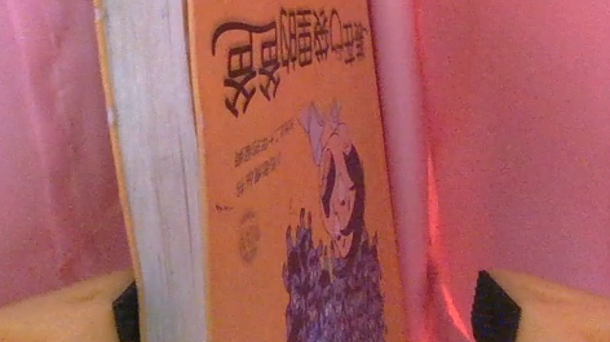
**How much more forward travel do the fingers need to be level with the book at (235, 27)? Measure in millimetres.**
19 millimetres from the fingertips.

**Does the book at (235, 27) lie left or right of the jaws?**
Left, judging by the image.

